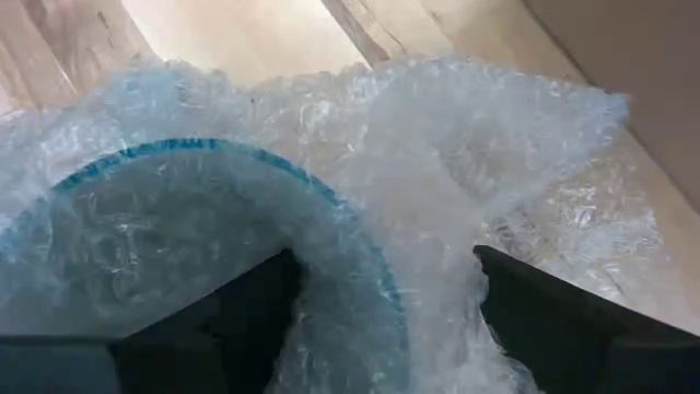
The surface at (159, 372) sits 42 millimetres from the camera.
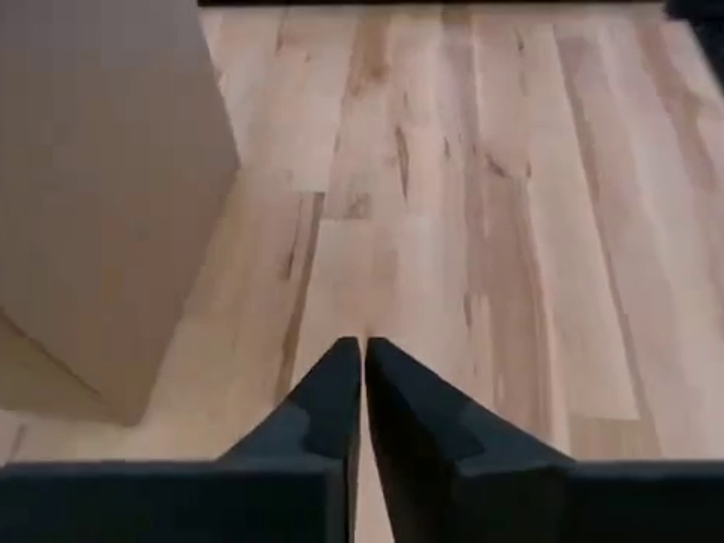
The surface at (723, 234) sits 406 millimetres from the camera.
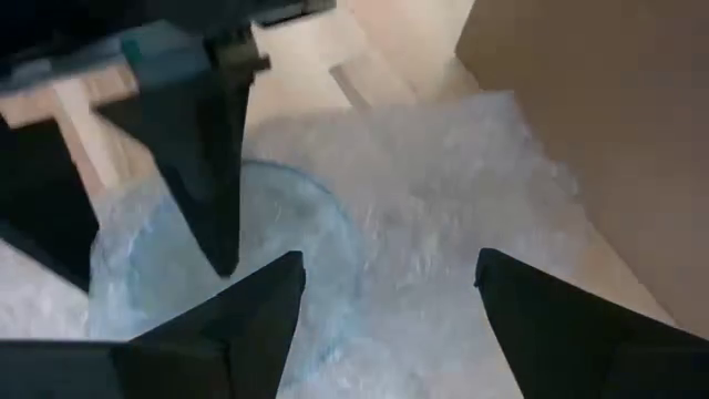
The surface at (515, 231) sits 246 millimetres from the camera.
